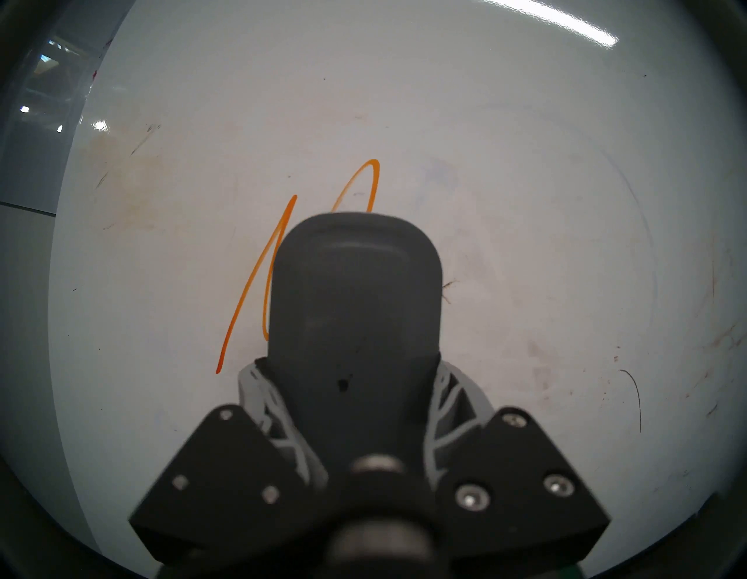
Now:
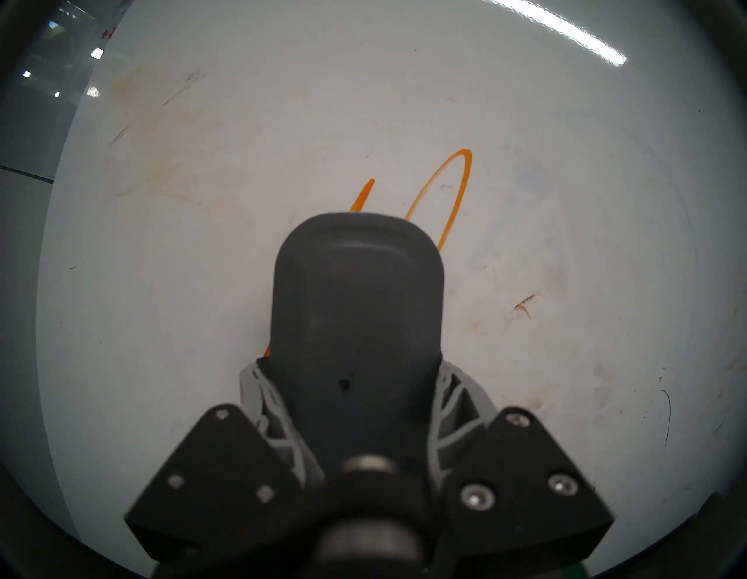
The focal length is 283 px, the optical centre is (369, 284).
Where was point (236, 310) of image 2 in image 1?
[198, 313]
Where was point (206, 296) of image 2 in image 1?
[175, 303]
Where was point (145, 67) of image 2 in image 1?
[117, 122]
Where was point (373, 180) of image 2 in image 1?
[295, 196]
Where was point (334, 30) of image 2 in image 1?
[257, 72]
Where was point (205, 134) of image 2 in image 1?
[165, 174]
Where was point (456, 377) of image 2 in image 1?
on the gripper
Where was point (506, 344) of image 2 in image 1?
hidden
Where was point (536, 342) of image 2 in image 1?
[459, 325]
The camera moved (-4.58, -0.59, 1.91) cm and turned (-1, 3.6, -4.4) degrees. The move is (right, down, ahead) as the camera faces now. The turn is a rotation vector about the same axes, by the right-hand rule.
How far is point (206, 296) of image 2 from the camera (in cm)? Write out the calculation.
Same point in image 1: (175, 303)
Lens distortion: too large to triangulate
Depth: about 12.8 cm
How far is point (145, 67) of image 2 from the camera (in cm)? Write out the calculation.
Same point in image 1: (117, 122)
Lens distortion: too large to triangulate
Depth: about 11.5 cm
